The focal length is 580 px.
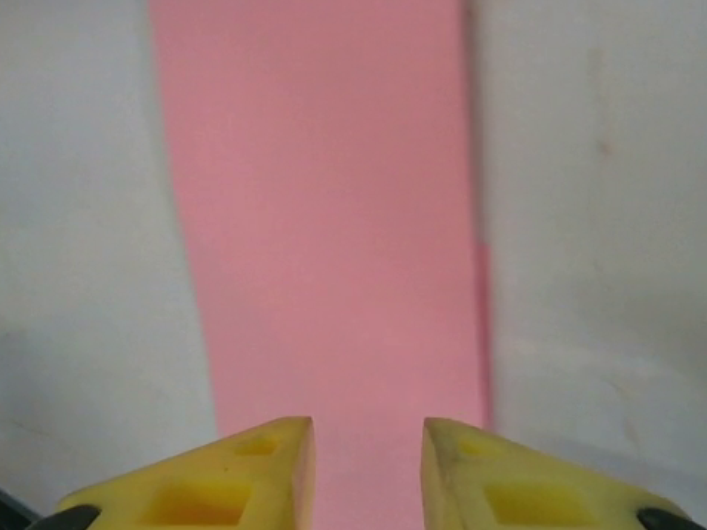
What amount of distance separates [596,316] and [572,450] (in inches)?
1.26

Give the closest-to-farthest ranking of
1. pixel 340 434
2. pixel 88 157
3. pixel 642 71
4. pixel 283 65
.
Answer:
pixel 642 71 → pixel 283 65 → pixel 340 434 → pixel 88 157

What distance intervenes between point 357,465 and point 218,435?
0.059 m

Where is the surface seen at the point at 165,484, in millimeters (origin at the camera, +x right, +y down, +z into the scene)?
(-23, 27, 72)

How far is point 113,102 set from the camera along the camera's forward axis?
0.186 m

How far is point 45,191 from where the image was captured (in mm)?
225

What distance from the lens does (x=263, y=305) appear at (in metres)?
0.170

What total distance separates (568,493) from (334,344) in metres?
0.093

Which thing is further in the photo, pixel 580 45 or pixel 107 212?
pixel 107 212

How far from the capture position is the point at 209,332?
0.618 feet

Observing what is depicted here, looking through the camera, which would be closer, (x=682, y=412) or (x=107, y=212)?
(x=682, y=412)

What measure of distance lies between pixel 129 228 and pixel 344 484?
10.9cm

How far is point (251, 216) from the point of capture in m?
0.163

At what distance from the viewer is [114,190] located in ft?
0.649

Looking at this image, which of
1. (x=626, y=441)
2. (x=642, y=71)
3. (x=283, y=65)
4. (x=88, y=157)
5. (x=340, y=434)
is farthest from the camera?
(x=88, y=157)

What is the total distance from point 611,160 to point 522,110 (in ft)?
0.064

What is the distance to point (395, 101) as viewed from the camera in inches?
5.03

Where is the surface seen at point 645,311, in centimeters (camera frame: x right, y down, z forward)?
(5.5, 0.9, 11.0)

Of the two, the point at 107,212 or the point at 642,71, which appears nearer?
the point at 642,71

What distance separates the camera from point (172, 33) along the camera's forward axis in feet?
0.530

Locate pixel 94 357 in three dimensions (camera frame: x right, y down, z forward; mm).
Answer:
(-104, 37, 237)

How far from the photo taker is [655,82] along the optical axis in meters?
0.098

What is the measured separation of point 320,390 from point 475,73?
9.6 cm
